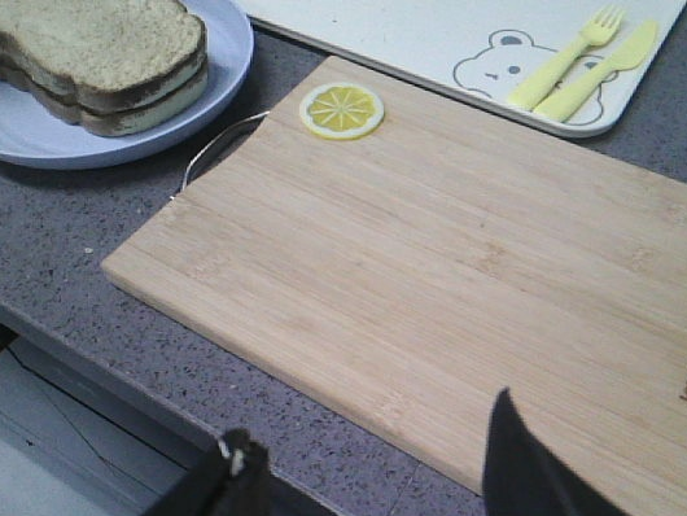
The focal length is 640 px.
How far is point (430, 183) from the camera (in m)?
0.398
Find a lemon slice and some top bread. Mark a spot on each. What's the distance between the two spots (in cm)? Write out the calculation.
Lemon slice: pixel (341, 110), depth ≈ 43.4 cm
Top bread: pixel (105, 55), depth ≈ 42.0 cm
Offset across the image ≈ 15.7 cm
Depth offset = 43.4 − 42.0 = 1.4 cm
Total distance = √(offset across the image² + depth offset²) = √(15.7² + 1.4²) = 15.8 cm
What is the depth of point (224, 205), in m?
0.386
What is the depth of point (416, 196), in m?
0.391
